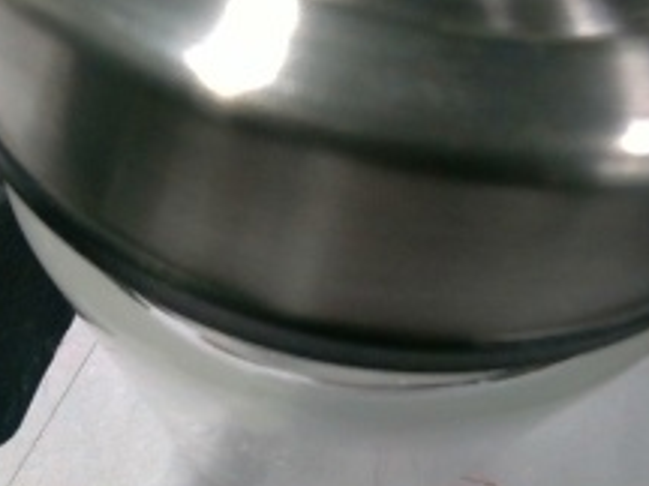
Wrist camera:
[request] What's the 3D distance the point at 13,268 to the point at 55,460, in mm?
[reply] 97 mm
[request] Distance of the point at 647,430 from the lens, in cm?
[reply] 17.6 cm
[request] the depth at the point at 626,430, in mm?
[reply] 175 mm
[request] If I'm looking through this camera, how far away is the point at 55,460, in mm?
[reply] 158 mm
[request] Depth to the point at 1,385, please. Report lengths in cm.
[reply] 8.0 cm
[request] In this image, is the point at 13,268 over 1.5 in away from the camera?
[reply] yes
